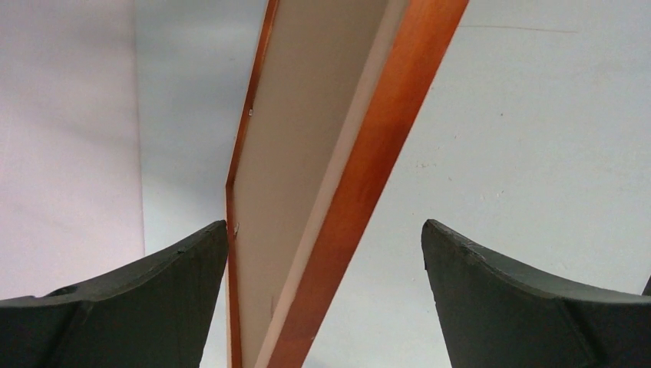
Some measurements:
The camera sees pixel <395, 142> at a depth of 11.3 centimeters.
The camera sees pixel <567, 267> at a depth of 27.8 centimeters.
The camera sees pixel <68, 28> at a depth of 47.2 centimeters.
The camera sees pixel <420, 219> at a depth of 33.9 centimeters.
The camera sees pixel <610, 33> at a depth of 23.6 centimeters.
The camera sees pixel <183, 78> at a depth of 49.8 centimeters.
